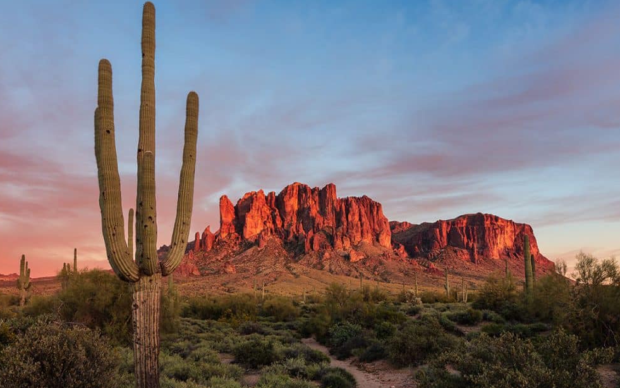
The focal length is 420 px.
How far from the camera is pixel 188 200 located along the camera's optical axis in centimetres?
963

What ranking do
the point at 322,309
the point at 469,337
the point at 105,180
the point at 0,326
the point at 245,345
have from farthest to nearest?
the point at 322,309, the point at 469,337, the point at 245,345, the point at 0,326, the point at 105,180

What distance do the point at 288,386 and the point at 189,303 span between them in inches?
950

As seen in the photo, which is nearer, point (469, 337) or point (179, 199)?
point (179, 199)

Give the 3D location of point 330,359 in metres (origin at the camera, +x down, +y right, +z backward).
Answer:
(6.31, 0.79, -16.14)

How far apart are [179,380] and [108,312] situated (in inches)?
355

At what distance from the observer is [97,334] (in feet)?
27.8

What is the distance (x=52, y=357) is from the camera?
746 cm

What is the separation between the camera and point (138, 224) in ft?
29.2

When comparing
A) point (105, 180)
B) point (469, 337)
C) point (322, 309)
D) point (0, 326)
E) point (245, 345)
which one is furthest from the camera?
point (322, 309)

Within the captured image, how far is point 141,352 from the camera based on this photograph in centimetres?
834

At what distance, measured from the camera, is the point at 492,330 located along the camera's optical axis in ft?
63.1

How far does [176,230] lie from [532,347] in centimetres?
727

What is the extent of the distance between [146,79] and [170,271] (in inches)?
168

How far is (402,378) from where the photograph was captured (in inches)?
537

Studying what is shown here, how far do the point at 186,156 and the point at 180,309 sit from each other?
16434 mm

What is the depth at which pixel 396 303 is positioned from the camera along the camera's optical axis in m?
34.3

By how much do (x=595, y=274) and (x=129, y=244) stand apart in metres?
19.6

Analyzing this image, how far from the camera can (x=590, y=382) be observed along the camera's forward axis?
589cm

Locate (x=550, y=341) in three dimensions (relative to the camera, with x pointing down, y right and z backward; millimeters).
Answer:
(2420, 3945, -6760)

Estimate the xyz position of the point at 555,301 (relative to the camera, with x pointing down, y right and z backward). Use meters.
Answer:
(4.48, 10.21, -17.11)

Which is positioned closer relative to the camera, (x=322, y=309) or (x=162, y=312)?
(x=162, y=312)

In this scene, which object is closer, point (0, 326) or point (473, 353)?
point (473, 353)
